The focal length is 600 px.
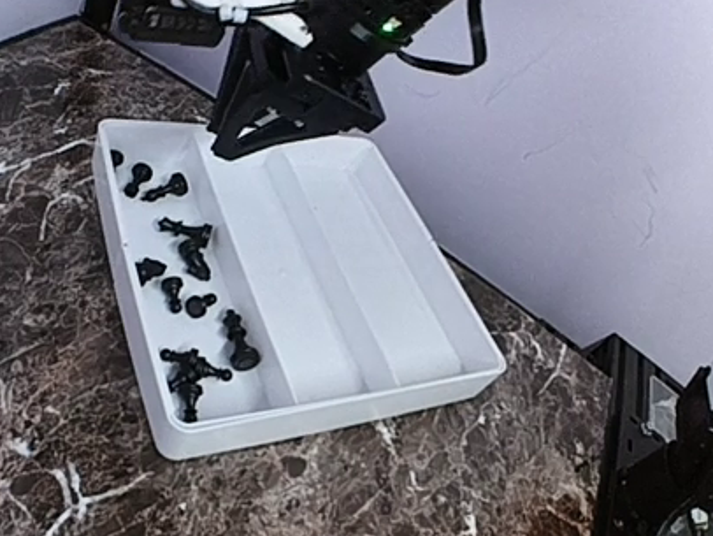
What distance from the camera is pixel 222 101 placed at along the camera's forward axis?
0.352 meters

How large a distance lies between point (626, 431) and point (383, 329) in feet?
0.885

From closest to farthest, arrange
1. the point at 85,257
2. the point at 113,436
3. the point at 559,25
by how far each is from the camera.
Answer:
the point at 113,436 < the point at 85,257 < the point at 559,25

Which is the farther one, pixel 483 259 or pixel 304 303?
pixel 483 259

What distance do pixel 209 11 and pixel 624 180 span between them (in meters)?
0.445

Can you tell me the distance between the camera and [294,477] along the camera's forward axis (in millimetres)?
360

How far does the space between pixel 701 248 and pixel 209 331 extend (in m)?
0.489

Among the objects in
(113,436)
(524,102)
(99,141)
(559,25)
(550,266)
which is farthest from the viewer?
(550,266)

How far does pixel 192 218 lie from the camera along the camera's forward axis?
1.508 ft

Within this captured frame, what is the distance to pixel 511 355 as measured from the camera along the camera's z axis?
533 mm

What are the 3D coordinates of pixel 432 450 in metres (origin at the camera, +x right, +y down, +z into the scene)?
(0.056, 0.132, 0.422)

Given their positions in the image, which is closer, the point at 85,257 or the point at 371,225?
the point at 85,257

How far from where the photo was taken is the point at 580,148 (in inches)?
22.05

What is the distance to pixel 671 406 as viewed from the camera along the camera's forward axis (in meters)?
0.583

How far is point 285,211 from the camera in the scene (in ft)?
1.688

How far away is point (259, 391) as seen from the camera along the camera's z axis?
384mm

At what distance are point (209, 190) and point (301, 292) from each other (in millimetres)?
106

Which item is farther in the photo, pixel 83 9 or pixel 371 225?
pixel 83 9

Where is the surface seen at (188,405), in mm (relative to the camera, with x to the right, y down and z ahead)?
(-101, 82, 349)

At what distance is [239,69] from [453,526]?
1.067 ft

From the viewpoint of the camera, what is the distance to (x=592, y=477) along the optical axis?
1.567ft

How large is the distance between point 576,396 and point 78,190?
0.475 metres

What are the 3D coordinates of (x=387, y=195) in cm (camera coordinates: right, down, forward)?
(2.8, -6.5, 54.7)
